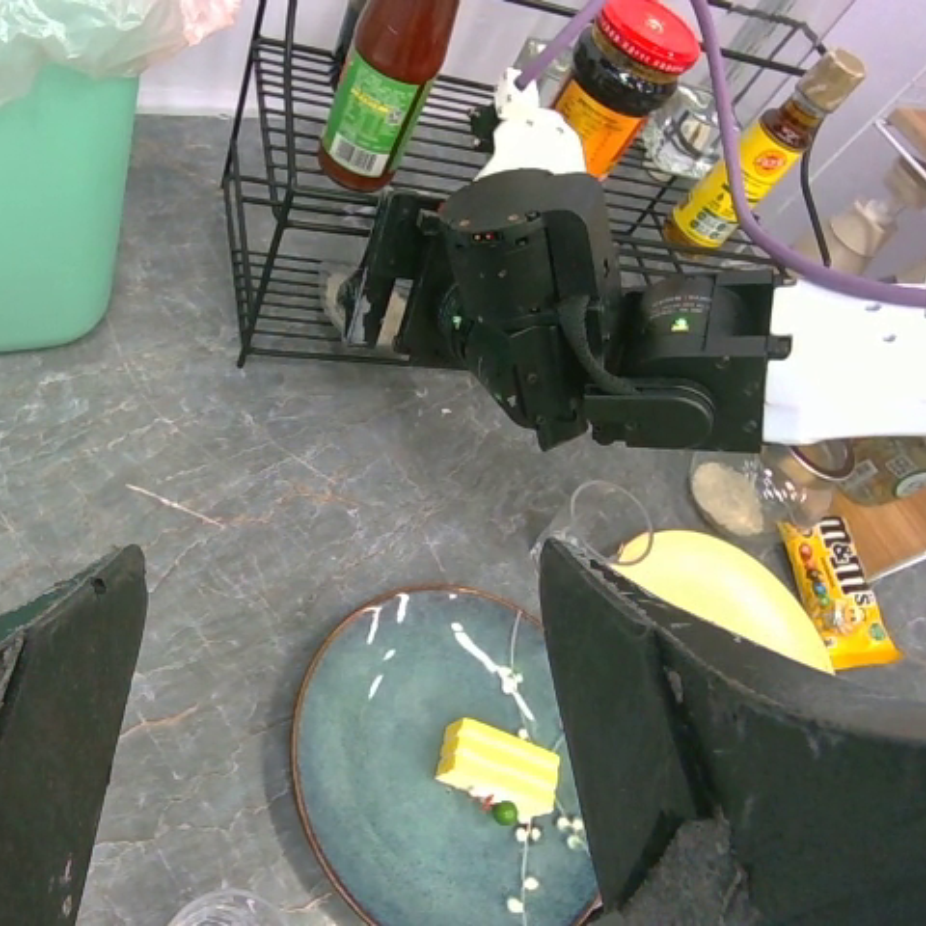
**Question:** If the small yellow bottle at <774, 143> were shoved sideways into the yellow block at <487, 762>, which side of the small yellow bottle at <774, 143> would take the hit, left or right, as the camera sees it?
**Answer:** left

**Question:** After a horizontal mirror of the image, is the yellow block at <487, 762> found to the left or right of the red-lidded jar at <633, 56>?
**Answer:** right

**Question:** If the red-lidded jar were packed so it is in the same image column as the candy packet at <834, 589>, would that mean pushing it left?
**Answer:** no

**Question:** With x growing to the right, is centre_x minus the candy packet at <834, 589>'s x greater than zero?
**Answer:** no

